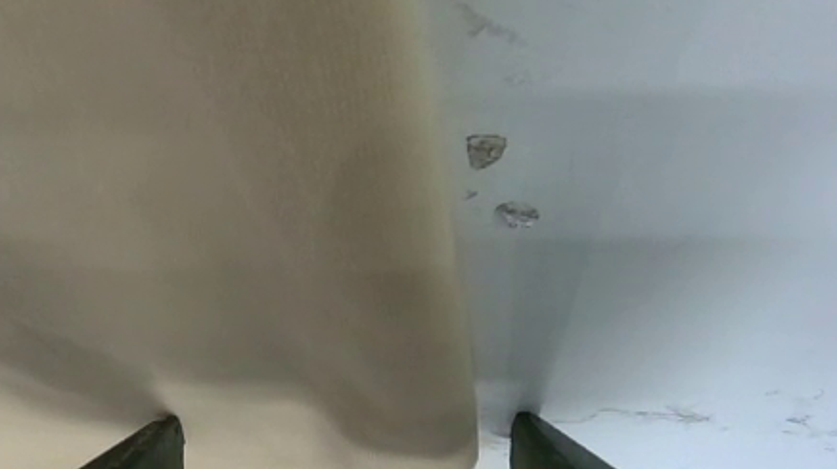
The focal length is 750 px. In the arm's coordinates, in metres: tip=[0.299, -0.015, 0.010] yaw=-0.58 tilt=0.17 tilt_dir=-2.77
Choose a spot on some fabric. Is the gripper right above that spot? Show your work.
Fabric: at (83, 165)
Spot straight below the gripper: (343, 426)
Gap right in the image ≈ -0.030 m
Gap up in the image ≈ 0.072 m
Image right, in the arm's axes = (cos(yaw), sin(yaw)) = (cos(-0.58), sin(-0.58)) = (0.836, -0.548)
Image up, in the arm's axes = (-sin(yaw), cos(yaw)) = (0.548, 0.836)
Move = gap right × image right + gap up × image up = -0.030 × (0.836, -0.548) + 0.072 × (0.548, 0.836) = (0.014, 0.077) m
Target = tip + move = (0.299, -0.015) + (0.014, 0.077) = (0.313, 0.062) m
Length of the move = √(0.014² + 0.077²) = 0.078 m
Lined up (within 0.02 m)? 0.078 ≥ 0.02, so no
